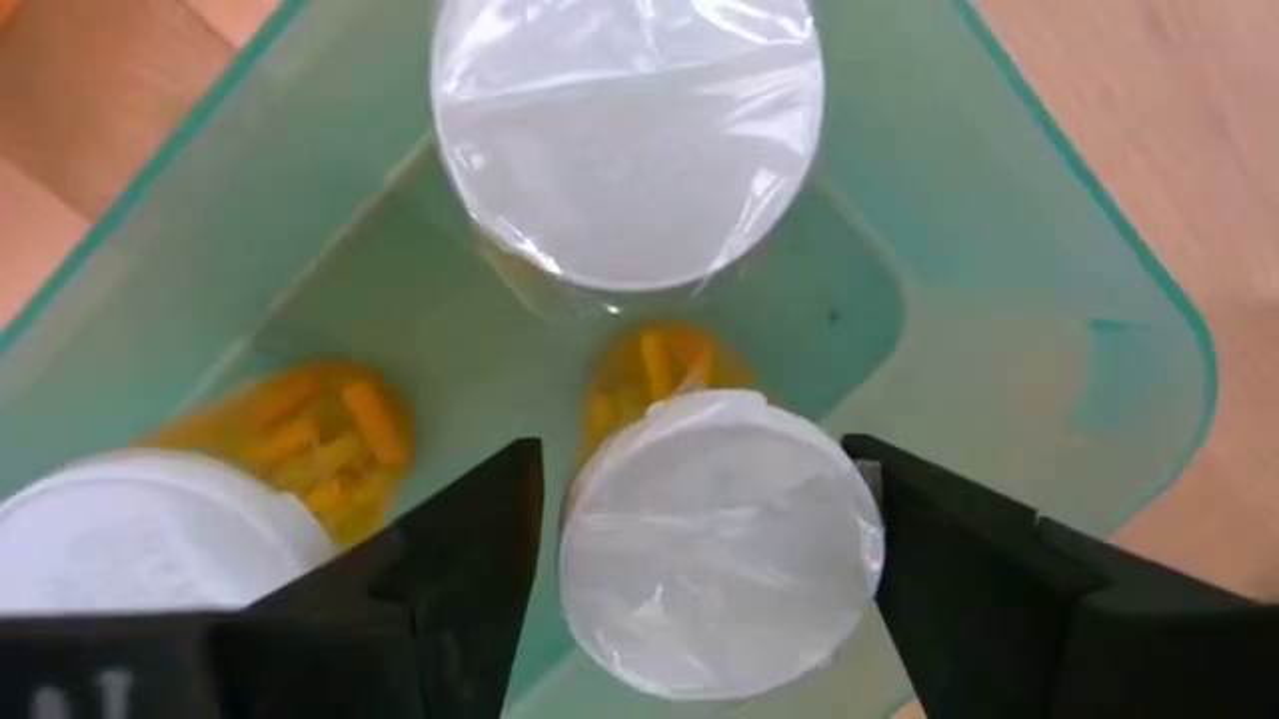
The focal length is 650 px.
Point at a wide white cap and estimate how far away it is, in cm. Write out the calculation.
Pixel: (628, 110)
Endpoints: (440, 146), (816, 146)
Size in pixels = 816 - 440 = 376 px
Physical size ≈ 4.2 cm
Distance from the camera = focal length · physical size / size in pixels = 650 · 4.2 / 376 = 7.3 cm
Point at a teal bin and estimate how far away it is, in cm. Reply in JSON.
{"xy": [962, 318], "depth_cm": 15.8}
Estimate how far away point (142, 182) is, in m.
0.133
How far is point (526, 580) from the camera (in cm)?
9.2
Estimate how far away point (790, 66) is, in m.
0.073
